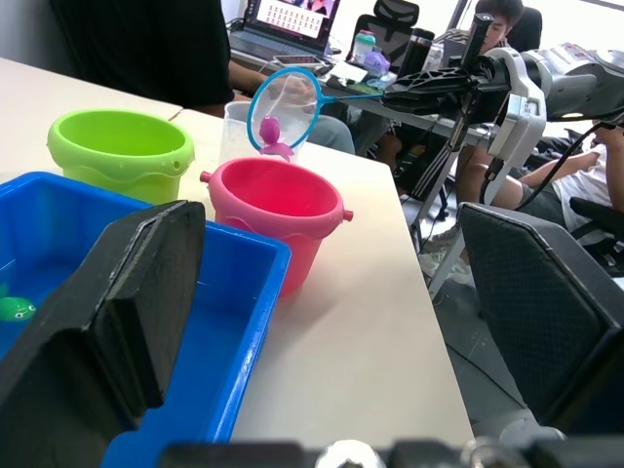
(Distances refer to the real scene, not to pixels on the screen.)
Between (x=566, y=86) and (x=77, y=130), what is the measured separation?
1.485 feet

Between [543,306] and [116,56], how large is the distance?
109.4 cm

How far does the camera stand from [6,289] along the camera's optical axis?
0.261 m

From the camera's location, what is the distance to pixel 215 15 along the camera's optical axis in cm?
87.3

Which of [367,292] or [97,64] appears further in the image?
[97,64]

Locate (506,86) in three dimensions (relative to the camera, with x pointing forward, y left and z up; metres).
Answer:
(0.346, -0.177, 0.133)

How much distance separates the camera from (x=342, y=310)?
35.7 centimetres

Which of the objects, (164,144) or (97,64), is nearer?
(164,144)

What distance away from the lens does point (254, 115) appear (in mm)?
388

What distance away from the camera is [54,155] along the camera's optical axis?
0.297 metres

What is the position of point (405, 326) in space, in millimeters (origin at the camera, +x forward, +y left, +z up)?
(362, -88, -89)

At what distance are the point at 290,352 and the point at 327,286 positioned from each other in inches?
3.72

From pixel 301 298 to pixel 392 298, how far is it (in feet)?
0.324

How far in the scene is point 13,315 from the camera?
243mm

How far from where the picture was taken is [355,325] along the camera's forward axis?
34.6 centimetres

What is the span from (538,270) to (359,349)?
0.889ft

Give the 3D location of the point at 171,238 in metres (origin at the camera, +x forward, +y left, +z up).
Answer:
(0.073, 0.027, -0.001)

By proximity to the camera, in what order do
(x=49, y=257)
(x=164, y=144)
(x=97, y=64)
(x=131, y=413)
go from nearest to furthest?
1. (x=131, y=413)
2. (x=49, y=257)
3. (x=164, y=144)
4. (x=97, y=64)

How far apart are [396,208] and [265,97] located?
273mm

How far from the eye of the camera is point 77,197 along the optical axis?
27.0cm

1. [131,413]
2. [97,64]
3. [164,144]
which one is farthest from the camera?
[97,64]

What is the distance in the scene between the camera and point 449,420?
287 millimetres
